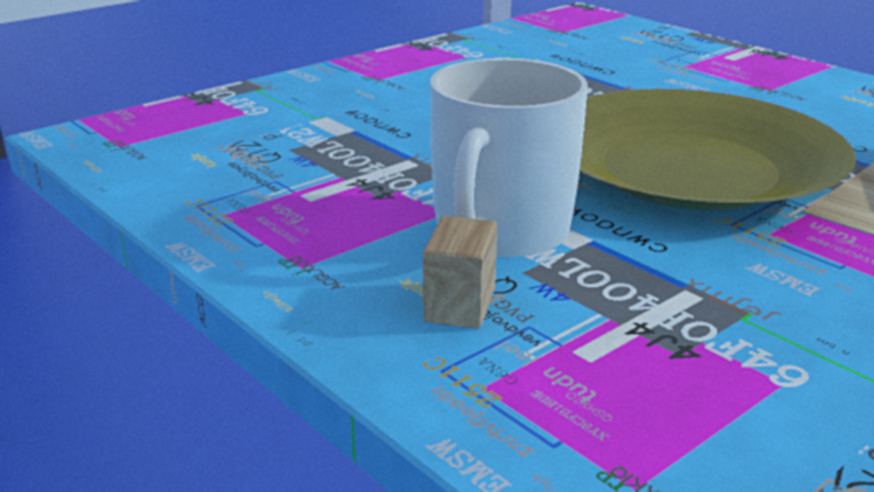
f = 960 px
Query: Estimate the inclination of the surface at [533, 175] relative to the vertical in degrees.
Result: 2°.
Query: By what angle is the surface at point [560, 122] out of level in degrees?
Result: 90°.
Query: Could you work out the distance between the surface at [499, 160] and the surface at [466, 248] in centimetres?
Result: 6.6 cm.
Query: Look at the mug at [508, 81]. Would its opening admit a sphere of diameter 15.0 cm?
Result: No.
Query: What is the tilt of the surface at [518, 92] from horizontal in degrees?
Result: 90°.
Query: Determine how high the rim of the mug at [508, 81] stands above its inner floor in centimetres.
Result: 8.0 cm.
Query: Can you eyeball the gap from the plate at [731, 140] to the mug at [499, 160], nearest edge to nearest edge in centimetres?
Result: 1.0 cm.
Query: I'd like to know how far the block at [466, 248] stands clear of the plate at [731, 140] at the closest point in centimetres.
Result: 10.4 cm.
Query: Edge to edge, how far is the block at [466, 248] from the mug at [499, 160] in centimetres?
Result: 0.5 cm.
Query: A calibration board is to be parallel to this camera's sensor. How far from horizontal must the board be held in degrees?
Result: 62°.
